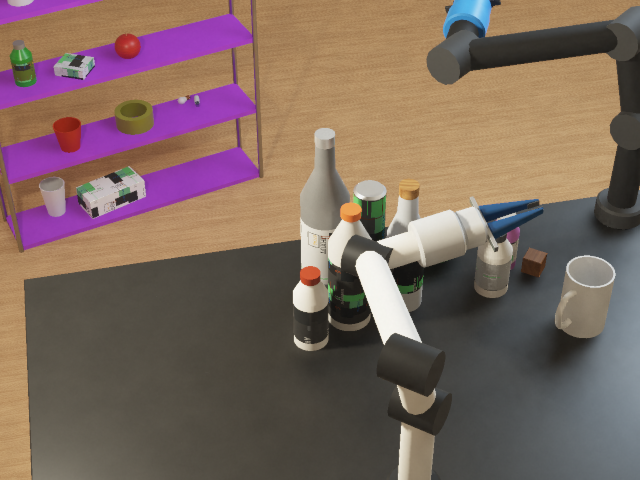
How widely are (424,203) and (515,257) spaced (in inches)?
61.28

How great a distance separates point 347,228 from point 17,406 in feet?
4.762

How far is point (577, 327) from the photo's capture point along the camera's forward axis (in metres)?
1.762

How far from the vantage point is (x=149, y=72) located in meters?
4.007

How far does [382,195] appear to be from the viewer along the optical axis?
1835 millimetres

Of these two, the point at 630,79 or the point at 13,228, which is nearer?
the point at 630,79

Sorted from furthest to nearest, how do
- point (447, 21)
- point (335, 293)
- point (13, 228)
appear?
1. point (13, 228)
2. point (447, 21)
3. point (335, 293)

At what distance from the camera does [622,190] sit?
1.939 m

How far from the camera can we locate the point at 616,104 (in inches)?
151.27

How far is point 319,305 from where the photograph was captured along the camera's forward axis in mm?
1698

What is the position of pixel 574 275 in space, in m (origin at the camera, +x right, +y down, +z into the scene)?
(0.394, 0.055, 1.778)

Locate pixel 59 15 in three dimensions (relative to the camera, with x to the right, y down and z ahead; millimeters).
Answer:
(-979, -844, 4319)

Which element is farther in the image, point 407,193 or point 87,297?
point 87,297

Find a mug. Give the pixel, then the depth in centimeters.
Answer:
(585, 301), 172.5 centimeters

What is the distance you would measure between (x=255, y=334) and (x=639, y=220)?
0.698 meters

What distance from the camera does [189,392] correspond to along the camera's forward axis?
1.690 meters

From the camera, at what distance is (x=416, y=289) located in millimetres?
1795

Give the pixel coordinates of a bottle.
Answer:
(341, 283)

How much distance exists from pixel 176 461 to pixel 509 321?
1.862 ft
